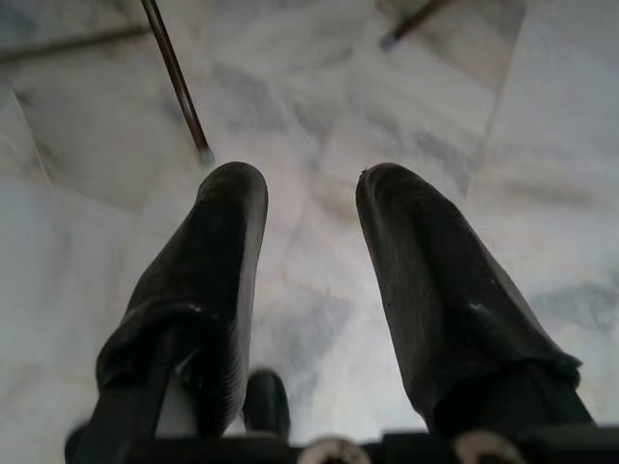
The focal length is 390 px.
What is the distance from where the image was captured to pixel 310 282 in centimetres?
67.5

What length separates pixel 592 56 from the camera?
0.855 meters

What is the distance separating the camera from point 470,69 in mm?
827

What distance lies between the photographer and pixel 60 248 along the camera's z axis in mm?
666

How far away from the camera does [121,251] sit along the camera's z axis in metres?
0.670

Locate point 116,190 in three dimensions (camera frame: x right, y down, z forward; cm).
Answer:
(-36.3, -6.5, 73.2)

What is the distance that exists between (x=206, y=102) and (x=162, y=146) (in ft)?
0.404

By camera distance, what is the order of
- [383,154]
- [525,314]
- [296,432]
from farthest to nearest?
[383,154] > [296,432] > [525,314]

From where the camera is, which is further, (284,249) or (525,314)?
(284,249)

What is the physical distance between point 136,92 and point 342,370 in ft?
2.218

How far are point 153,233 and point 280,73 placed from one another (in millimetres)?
405

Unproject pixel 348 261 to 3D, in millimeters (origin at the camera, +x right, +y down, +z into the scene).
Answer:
(69, 63, 687)

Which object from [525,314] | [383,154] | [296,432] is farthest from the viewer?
[383,154]

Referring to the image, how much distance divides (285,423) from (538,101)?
801 mm

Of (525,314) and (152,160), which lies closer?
(525,314)

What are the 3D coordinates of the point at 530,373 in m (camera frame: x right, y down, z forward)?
(0.040, 0.027, 0.070)

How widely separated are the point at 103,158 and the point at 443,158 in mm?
668

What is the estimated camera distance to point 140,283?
0.078 m

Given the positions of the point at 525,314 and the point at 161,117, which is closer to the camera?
the point at 525,314

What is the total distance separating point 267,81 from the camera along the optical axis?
2.591 feet

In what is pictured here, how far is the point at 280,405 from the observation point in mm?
607

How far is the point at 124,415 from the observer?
64 millimetres

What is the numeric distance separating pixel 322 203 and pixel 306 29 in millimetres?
400
